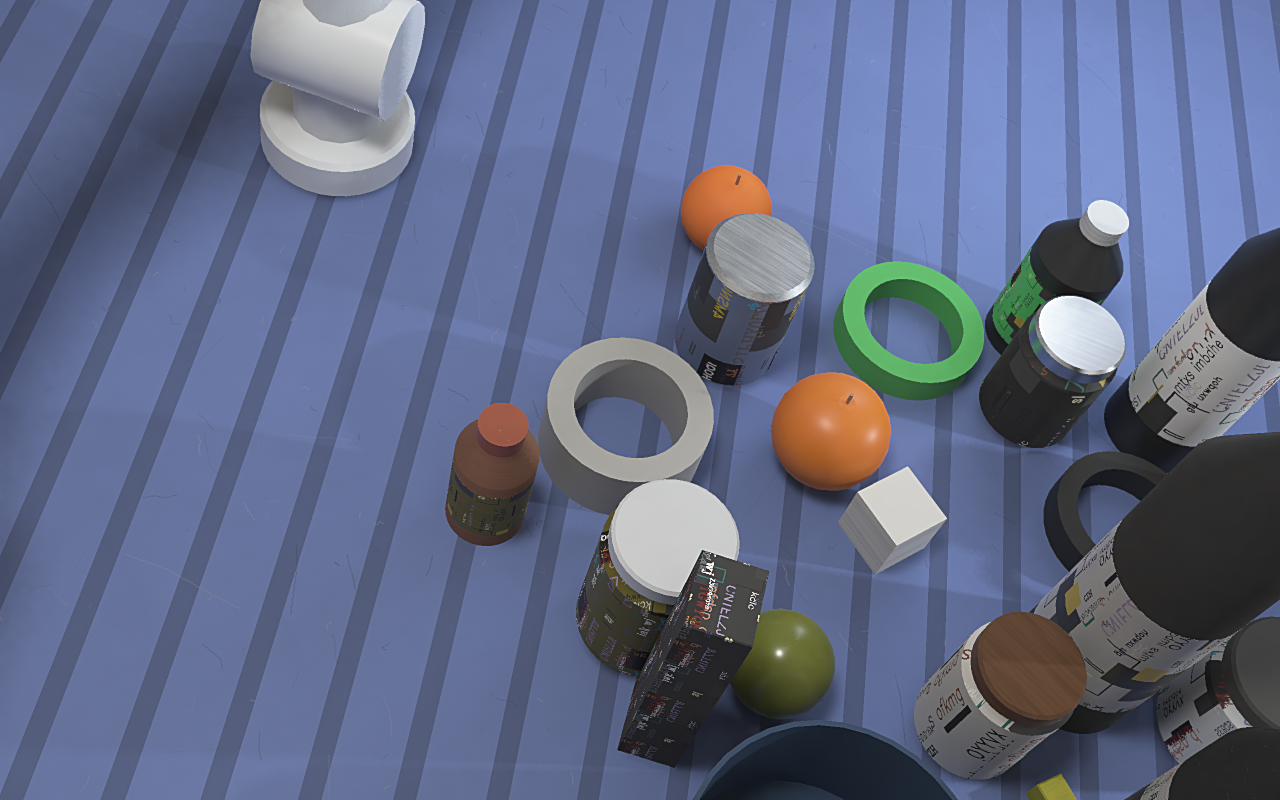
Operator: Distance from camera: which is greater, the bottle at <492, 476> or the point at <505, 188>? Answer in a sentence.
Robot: It's the point at <505, 188>.
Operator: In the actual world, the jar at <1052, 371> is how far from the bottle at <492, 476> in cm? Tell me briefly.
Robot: Approximately 39.0 centimetres.
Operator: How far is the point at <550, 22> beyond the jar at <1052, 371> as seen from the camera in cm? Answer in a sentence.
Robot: Depth difference is 21.3 centimetres.
